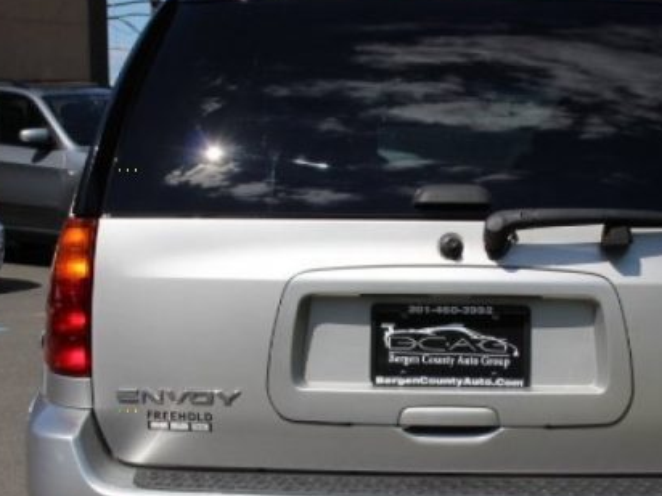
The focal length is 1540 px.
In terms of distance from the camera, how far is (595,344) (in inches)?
135

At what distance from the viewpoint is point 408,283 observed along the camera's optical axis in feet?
11.2

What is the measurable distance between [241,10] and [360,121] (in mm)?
439

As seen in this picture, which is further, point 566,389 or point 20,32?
point 20,32

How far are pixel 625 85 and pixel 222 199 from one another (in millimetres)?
979

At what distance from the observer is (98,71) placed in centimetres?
2518

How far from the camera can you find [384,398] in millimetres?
3436

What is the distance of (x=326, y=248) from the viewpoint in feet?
11.3

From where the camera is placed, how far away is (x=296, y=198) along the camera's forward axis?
352 cm

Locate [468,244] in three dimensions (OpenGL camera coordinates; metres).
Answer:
(0.31, 0.01, -3.43)

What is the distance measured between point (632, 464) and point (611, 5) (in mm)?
1115

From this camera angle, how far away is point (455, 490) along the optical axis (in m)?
3.38

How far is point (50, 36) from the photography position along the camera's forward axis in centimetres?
2427

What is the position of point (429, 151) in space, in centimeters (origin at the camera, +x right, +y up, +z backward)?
(23, 22, -355)

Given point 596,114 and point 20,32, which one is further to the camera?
point 20,32

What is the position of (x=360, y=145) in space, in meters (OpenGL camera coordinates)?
(0.07, 0.24, -3.56)

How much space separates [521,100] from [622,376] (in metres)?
0.70

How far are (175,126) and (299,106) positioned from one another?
0.29 m

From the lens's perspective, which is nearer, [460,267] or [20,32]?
[460,267]

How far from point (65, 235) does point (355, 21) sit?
2.80 feet

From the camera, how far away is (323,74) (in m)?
3.66
